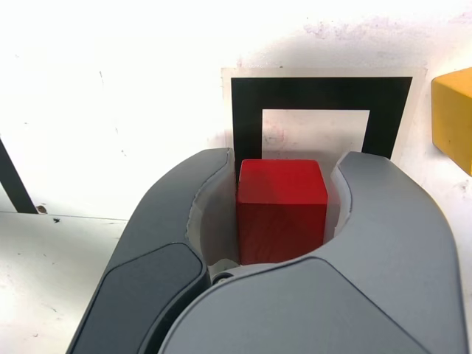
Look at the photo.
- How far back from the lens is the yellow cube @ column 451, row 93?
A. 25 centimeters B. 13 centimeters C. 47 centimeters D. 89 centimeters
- B.
